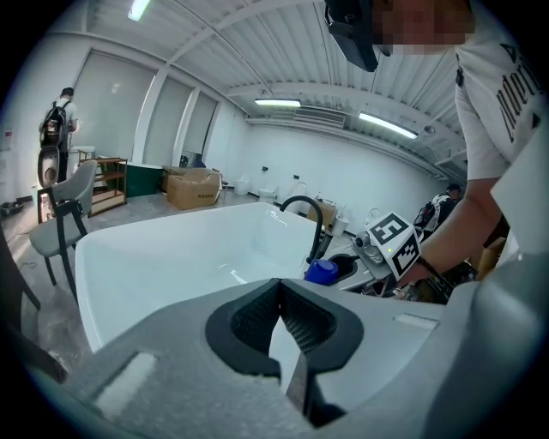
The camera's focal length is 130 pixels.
Q1. how far away is pixel <216, 310> from the camera in this shot
A1. 0.069m

Q2. What's the distance to pixel <181, 115> from the camera position?
A2. 2.244m

Q3. Seen from the camera, which is farther off, pixel <338, 168> or pixel <194, 307>?
A3. pixel <338, 168>

Q4. So how far away from us is pixel <290, 200> in this picture?
A4. 0.611m

Q5. Give the depth of pixel <243, 145> relative to the camera.
A5. 4.231m

Q6. depth of pixel <196, 290>
A6. 0.707m

